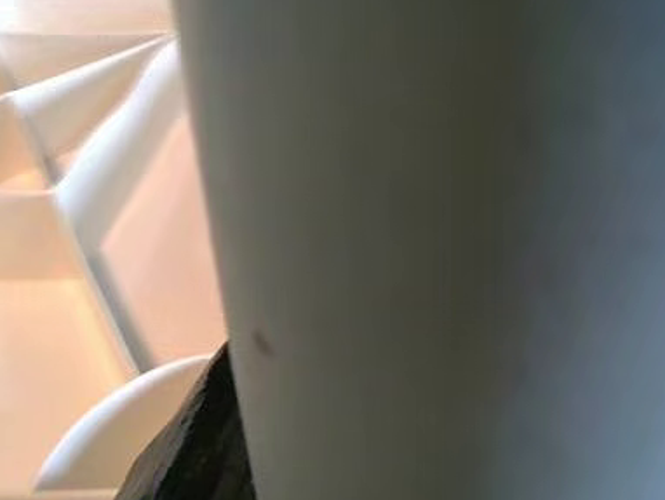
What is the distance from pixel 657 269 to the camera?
44mm

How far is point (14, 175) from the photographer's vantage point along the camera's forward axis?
232mm

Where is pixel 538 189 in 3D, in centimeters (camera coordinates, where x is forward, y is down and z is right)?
(4.3, -0.4, 1.3)

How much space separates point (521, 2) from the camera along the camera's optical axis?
0.04 metres

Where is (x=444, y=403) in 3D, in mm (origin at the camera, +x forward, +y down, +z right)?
(51, 11, 8)

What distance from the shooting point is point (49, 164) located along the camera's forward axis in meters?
0.24

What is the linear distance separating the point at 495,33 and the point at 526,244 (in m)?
0.01

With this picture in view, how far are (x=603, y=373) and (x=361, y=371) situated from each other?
17mm

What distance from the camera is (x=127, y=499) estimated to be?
0.207ft

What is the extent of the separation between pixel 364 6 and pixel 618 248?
2.2 centimetres

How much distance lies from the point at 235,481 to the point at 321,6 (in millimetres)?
40

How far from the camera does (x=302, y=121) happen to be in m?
0.05

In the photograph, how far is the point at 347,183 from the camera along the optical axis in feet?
0.16

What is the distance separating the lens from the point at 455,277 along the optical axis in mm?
46

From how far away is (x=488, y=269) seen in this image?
0.04 metres

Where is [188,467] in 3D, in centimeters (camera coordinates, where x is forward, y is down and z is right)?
(6.3, 1.9, -1.2)
